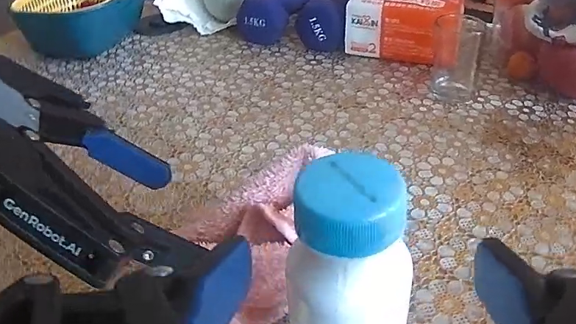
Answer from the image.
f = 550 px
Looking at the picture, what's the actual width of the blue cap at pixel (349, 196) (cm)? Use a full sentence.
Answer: The breadth of the blue cap at pixel (349, 196) is about 3.2 centimeters.
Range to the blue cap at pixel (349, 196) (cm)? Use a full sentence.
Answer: The z-distance from the camera to the blue cap at pixel (349, 196) is 15.3 centimeters.
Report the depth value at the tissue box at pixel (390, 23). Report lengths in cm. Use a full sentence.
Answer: The distance between the lens and the tissue box at pixel (390, 23) is 61.2 centimeters.
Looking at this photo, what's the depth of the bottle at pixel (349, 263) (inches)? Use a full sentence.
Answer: The camera sees the bottle at pixel (349, 263) at a depth of 6.2 inches.
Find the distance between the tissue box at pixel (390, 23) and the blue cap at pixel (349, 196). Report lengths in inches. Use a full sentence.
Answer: From the tissue box at pixel (390, 23) to the blue cap at pixel (349, 196) it is 18.8 inches.
